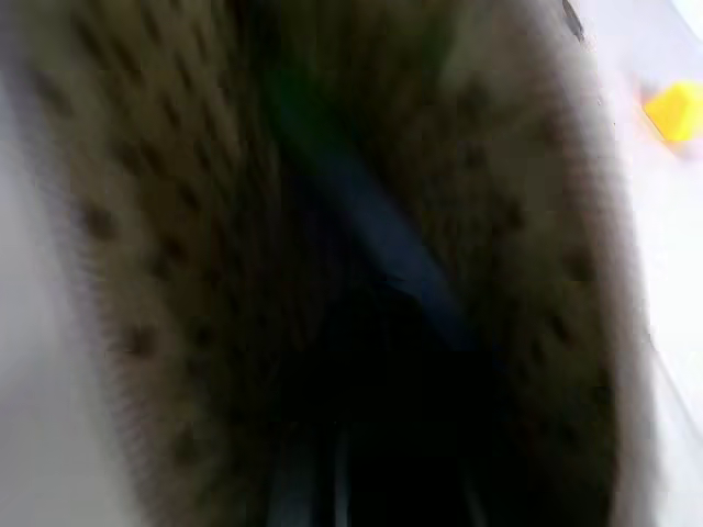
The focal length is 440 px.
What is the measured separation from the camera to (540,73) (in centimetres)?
5.4

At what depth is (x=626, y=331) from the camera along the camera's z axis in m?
0.06

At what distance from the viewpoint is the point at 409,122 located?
80 mm

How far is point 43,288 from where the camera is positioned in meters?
0.13

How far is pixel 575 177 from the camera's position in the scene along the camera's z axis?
5.3cm

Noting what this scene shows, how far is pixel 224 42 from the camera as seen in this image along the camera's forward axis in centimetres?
8.6

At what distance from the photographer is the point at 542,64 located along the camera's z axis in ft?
0.17

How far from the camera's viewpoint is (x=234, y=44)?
3.54 inches

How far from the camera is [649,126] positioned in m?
0.33
